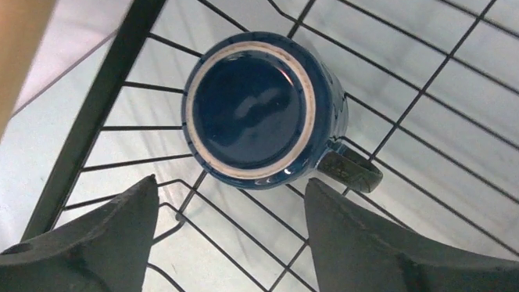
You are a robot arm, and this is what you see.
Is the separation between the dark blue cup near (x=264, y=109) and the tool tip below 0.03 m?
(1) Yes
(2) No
2
